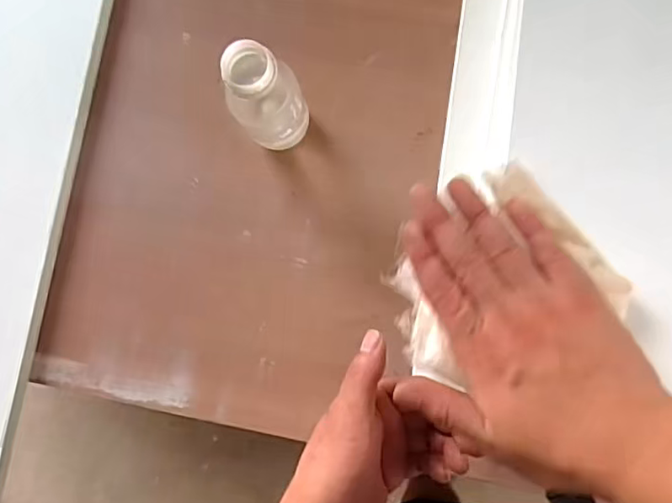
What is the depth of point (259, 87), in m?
0.484
